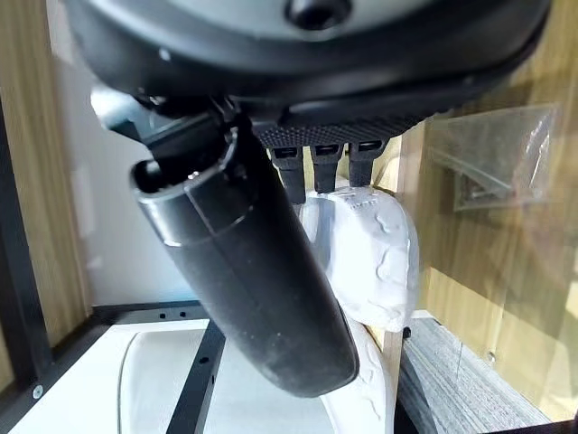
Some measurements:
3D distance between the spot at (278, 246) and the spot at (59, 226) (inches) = 16
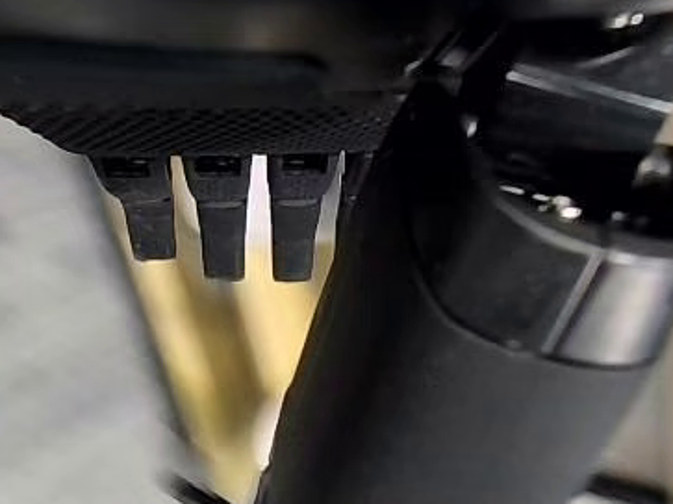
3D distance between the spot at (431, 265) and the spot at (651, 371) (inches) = 1
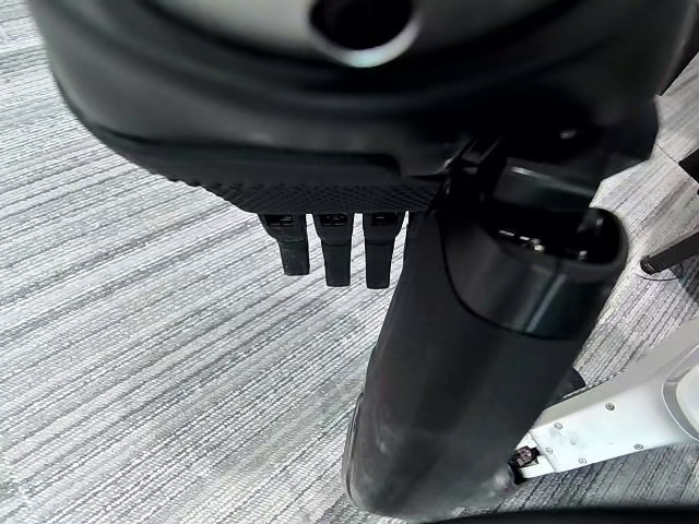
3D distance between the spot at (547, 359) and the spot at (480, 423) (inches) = 1
